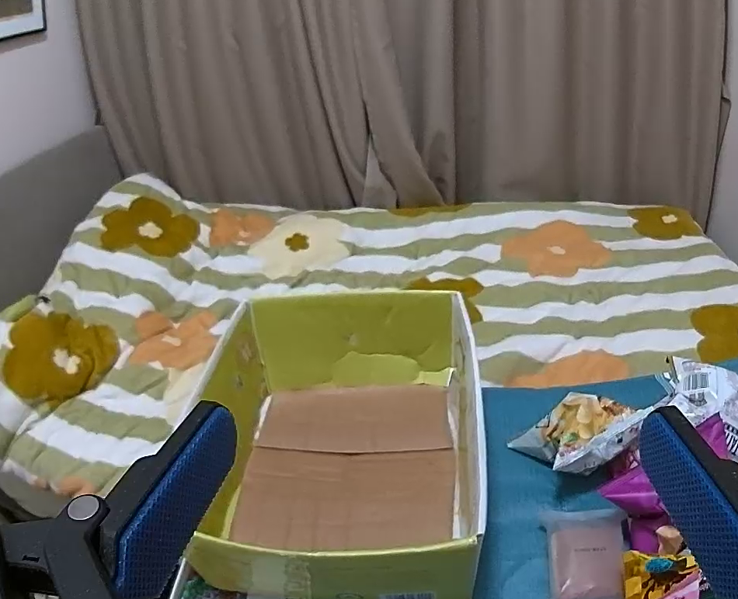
The distance from the camera to the green cardboard box near (355, 564) comes out to 304 mm.
Along the camera's viewing axis, the flowered quilt near (517, 261) is 1196 mm out.
The distance from the camera to the spot at (83, 367) is 918 mm.
The segment joining the flowered quilt near (517, 261) and the green cardboard box near (355, 564) has a length of 1019 mm.
